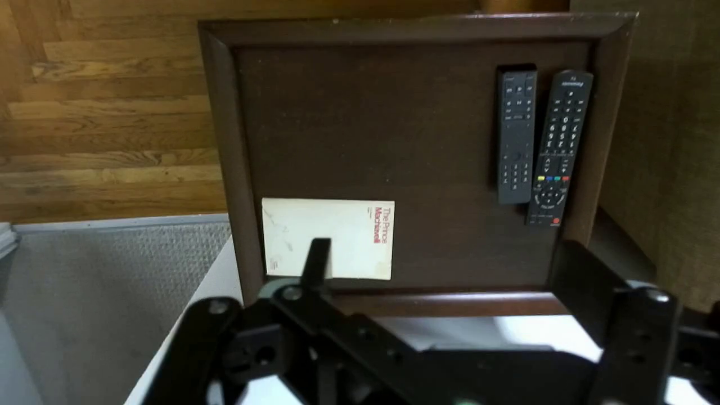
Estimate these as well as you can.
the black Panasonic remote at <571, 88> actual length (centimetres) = 20.4
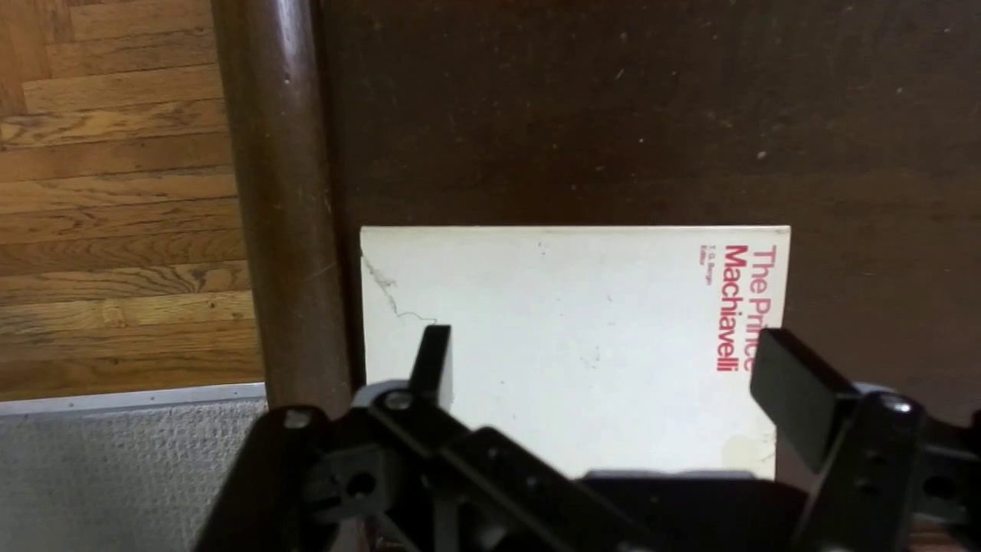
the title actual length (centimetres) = 5.5
